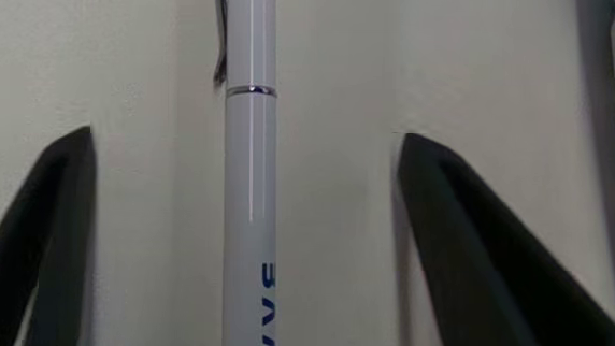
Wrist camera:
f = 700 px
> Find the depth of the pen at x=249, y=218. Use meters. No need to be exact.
About 0.12 meters
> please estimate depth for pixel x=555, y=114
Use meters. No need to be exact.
About 0.15 meters
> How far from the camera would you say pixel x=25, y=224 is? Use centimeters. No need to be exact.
About 10 centimeters
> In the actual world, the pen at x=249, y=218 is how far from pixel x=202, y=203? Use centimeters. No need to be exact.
About 2 centimeters
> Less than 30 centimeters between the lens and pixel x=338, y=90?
Yes
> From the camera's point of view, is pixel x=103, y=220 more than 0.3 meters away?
No
